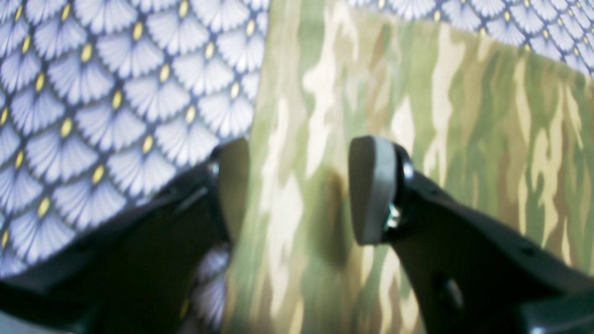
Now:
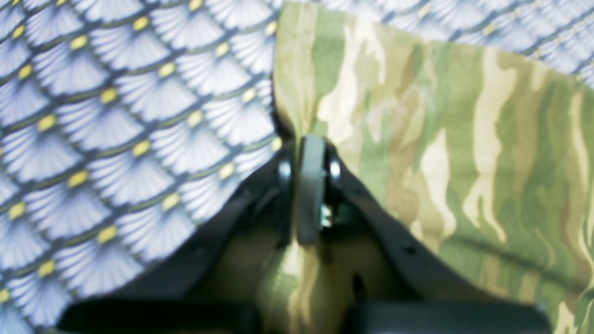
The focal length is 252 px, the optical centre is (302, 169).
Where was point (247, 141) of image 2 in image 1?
[235, 131]
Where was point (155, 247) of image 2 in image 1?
hidden
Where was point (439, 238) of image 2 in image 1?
hidden
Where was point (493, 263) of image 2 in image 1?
hidden
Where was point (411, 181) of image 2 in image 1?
hidden
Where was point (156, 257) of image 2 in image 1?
hidden
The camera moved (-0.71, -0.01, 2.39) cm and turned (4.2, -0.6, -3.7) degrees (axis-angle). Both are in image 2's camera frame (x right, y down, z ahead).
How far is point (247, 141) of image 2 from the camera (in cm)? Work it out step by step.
In image 1: (235, 131)
Lens distortion: small
Without the rotation = (235, 131) rotated by (-4.2, 0.6, 3.7) degrees = (240, 146)
Disparity in x = 240 - 247 = -7 px, too small to triangulate
Depth: about 11.6 cm
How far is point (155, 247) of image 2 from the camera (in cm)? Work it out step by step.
In image 1: hidden, so can't triangulate
Depth: about 10.6 cm
